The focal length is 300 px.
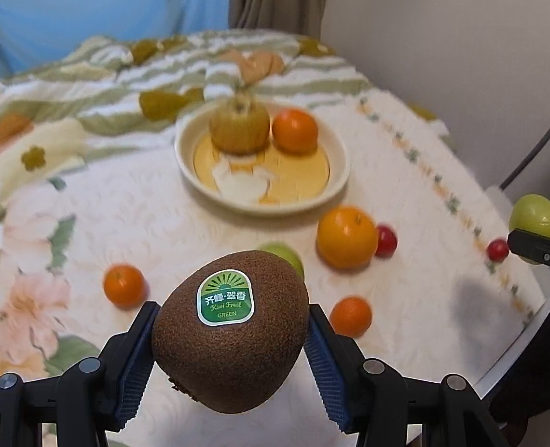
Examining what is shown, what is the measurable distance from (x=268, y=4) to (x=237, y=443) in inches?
62.69

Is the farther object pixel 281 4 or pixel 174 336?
pixel 281 4

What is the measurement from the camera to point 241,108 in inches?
12.47

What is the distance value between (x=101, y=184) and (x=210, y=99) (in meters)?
0.429

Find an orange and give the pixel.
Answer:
(295,129)

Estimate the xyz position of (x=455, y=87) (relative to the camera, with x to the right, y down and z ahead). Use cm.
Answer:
(61.3, -44.4, 77.6)

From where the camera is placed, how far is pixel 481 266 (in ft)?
1.029

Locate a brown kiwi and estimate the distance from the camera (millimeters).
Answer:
[235,362], 81 millimeters

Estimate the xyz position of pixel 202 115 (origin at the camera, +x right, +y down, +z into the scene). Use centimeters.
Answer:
(-8.9, -13.8, 35.1)

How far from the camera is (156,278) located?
25.0 centimetres

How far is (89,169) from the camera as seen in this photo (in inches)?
12.48

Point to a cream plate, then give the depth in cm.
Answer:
(336, 177), 32.9 cm

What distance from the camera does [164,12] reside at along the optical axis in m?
1.118

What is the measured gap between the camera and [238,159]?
13.64 inches

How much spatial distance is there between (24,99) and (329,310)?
903 mm

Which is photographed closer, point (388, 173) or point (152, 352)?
point (152, 352)

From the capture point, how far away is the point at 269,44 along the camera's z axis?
102.5 centimetres

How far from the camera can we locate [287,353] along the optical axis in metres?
0.091

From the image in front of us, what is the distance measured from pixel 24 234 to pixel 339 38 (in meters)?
1.437

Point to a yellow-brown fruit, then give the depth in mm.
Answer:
[240, 128], 317 mm
